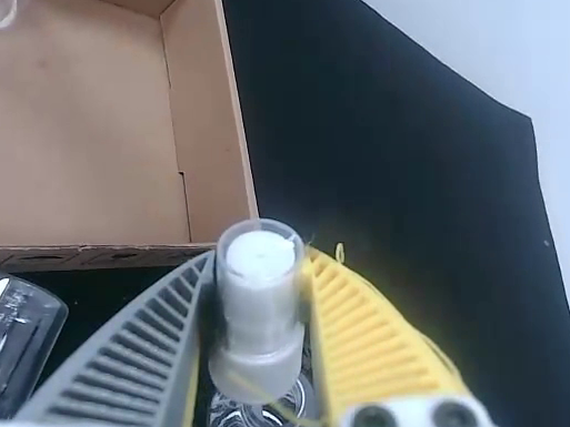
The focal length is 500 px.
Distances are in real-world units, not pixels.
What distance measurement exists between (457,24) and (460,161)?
54.5 cm

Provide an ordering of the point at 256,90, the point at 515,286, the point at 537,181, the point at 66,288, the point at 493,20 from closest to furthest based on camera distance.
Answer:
the point at 66,288
the point at 256,90
the point at 515,286
the point at 537,181
the point at 493,20

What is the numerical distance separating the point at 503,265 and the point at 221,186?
36.1cm

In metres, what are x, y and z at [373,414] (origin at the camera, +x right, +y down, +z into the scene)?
(0.014, 0.031, 0.081)

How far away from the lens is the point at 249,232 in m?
0.12

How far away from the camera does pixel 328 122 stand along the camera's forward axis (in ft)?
1.29

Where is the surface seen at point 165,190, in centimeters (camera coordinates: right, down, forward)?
(-6.6, -1.3, 27.8)

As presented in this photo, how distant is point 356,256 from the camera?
0.36 m

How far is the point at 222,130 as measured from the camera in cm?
26.9

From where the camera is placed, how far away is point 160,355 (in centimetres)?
9.4

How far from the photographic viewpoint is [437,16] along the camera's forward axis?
99.3 centimetres

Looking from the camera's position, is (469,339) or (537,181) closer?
(469,339)

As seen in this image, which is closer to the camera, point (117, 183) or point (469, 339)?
point (117, 183)

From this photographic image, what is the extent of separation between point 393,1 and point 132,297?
3.352 ft

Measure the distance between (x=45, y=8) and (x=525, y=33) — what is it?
2.723 feet

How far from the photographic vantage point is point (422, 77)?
0.54m

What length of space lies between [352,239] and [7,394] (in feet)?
0.78

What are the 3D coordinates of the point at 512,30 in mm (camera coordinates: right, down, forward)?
(400, -322, 876)

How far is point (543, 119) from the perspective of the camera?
80.8 centimetres

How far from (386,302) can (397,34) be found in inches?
19.04

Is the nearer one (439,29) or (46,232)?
(46,232)

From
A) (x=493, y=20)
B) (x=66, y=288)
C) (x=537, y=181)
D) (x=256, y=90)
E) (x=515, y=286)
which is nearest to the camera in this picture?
(x=66, y=288)

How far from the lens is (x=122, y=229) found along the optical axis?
0.25 meters
